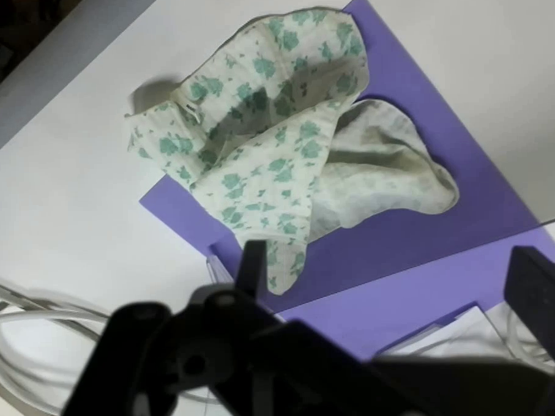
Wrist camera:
distance from pixel 103,260 to the cloth at 272,175 is roughly 21.8 cm
distance from pixel 122,295 to pixel 255,148 is roughly 24.8 cm
distance from pixel 535,315 to pixel 169,301 is roughly 39.4 cm
distance from pixel 501,64 to pixel 48,100 is roughly 36.4 cm
